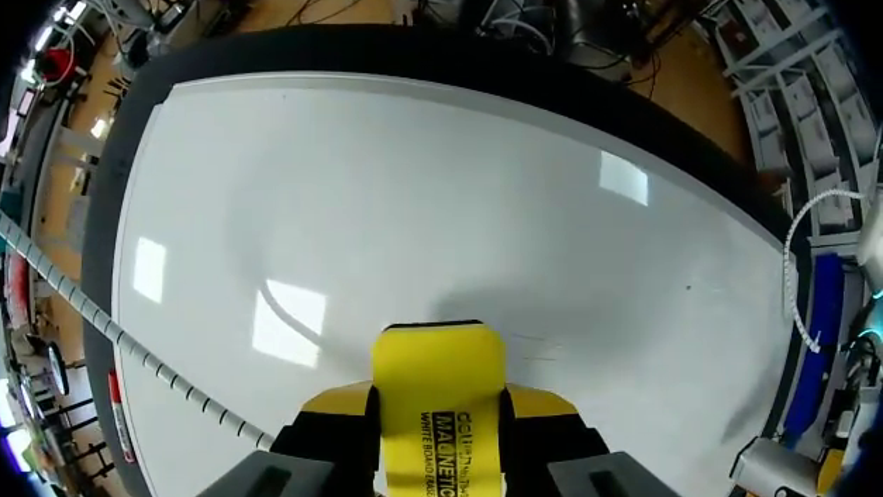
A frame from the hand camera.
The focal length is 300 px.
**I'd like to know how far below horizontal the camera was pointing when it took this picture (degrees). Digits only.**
85

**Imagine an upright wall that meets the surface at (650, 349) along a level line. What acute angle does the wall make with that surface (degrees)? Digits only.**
90

